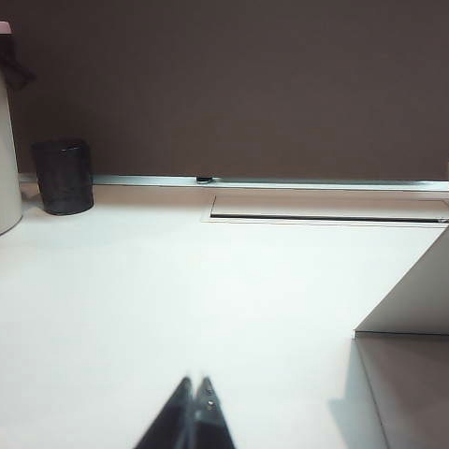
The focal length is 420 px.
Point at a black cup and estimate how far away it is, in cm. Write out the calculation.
Pixel: (63, 177)
Edges: (59, 140), (68, 214)
Apparent size = √((68 − 59)² + (214 − 140)²) = 75 px
True size ≈ 11.1 cm
Distance = focal length × true size ÷ apparent size = 420 × 11.1 ÷ 75 = 62.2 cm
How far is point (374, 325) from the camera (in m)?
0.372
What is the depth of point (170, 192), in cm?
73.5
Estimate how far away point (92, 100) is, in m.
0.696
